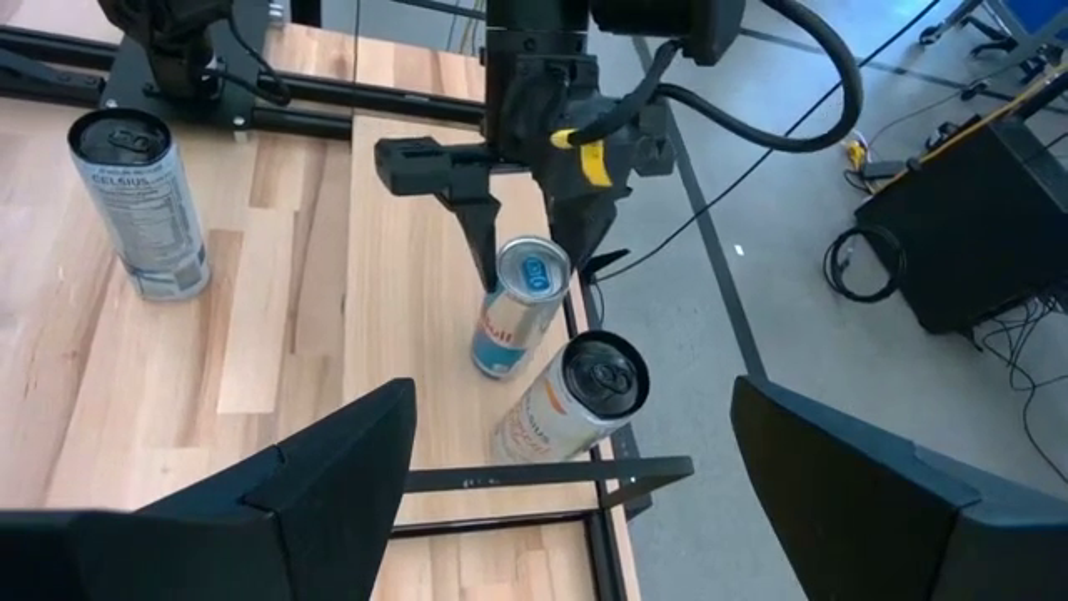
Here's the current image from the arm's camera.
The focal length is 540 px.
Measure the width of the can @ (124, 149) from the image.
5.7 centimeters
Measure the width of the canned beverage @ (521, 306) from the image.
4.7 centimeters
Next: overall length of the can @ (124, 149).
15.6 centimeters
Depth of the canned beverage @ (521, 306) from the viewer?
36.0 centimeters
